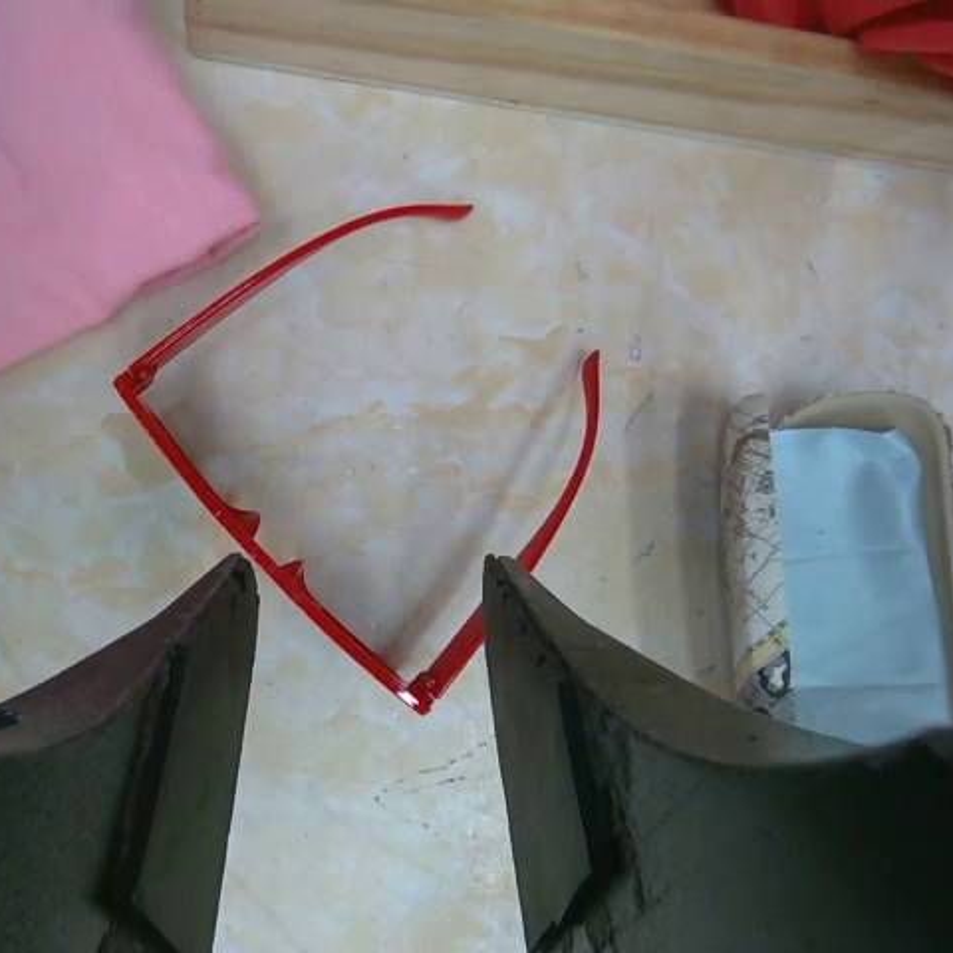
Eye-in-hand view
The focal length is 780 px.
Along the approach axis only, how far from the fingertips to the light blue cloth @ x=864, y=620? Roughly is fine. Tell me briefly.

7 cm.

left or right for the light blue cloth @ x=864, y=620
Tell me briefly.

Confirmed: right.

